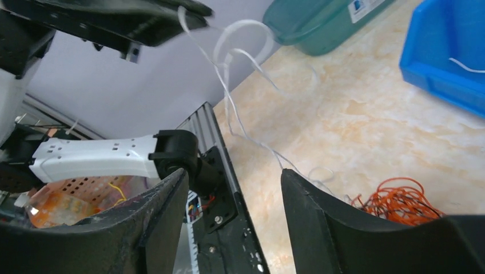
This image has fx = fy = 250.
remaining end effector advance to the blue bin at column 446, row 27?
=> Still 21.4 centimeters.
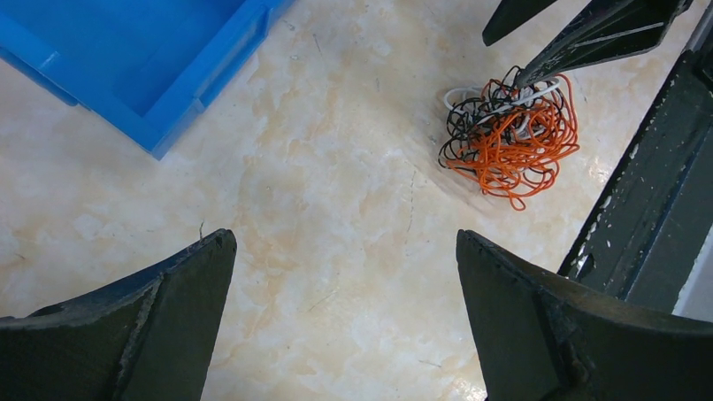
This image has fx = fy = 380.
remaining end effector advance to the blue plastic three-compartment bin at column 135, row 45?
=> Still 16.3 centimeters.
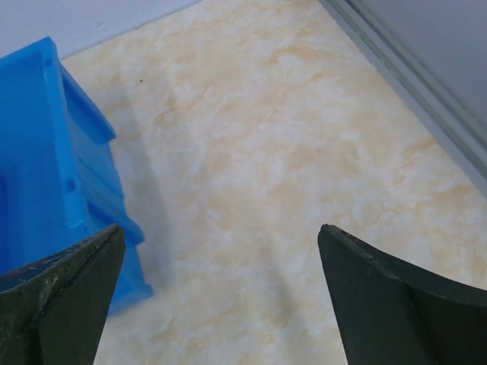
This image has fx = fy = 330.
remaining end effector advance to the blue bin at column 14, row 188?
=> Still 15.4 centimeters.
